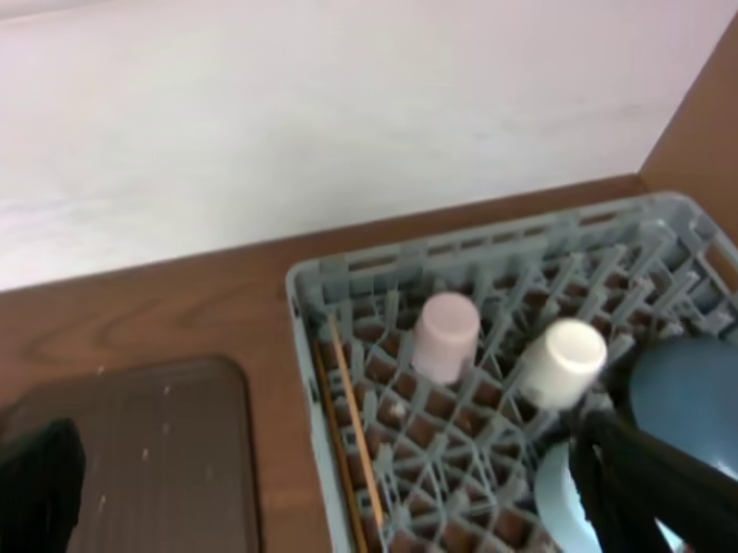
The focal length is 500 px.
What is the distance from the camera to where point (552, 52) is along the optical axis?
1.881 ft

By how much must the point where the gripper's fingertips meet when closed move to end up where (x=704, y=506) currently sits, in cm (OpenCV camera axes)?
(5.1, -0.6, -2.9)

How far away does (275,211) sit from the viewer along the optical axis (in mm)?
656

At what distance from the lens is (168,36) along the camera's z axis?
446 millimetres

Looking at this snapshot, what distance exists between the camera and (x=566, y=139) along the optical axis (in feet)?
2.266

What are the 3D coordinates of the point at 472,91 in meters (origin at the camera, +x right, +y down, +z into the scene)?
(0.118, -0.214, 0.588)

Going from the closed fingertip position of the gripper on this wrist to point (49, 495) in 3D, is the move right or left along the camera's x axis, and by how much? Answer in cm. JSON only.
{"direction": "left", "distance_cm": 4.7}

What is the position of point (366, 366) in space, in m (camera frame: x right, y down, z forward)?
(-0.004, 0.106, 0.591)

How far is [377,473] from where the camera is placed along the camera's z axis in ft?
1.676

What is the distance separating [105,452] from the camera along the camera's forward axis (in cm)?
52.7

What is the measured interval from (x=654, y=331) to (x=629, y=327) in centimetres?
2.5

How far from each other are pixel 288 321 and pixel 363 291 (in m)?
0.103

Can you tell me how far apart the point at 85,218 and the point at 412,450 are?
47.0cm

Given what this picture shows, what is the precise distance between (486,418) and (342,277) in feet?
0.740

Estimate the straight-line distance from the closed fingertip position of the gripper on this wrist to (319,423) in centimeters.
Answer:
38.0

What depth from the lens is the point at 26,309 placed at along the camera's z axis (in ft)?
2.068

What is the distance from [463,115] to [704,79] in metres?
0.299

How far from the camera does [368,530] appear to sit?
1.604 ft

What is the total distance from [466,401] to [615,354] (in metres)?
0.160

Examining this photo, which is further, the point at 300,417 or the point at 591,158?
the point at 591,158

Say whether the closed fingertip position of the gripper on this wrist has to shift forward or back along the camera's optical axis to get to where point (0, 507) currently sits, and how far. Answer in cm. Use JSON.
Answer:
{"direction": "back", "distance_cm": 2.2}

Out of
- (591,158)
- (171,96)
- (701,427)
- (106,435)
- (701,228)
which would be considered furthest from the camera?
(591,158)

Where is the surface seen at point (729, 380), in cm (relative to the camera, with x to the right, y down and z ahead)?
(31.4, 9.1, 46.7)

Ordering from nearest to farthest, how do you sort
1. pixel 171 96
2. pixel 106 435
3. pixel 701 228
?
1. pixel 171 96
2. pixel 106 435
3. pixel 701 228

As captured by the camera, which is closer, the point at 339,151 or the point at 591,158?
the point at 339,151

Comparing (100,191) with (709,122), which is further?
(709,122)

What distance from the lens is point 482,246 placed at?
0.626 metres
